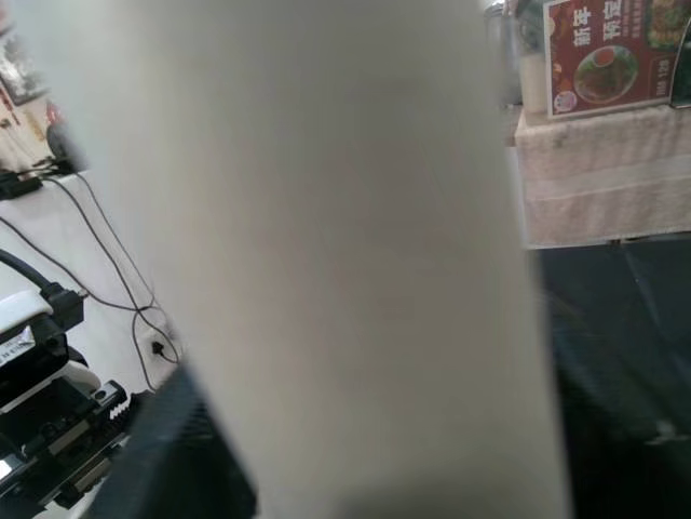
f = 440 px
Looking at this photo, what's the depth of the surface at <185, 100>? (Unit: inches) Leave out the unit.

1.9

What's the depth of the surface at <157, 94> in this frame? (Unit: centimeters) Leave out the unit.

4.7

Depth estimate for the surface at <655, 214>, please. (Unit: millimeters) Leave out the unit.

765

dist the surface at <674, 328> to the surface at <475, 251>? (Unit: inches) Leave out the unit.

11.3

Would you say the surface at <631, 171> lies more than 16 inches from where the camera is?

yep

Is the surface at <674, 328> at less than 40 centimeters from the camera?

yep

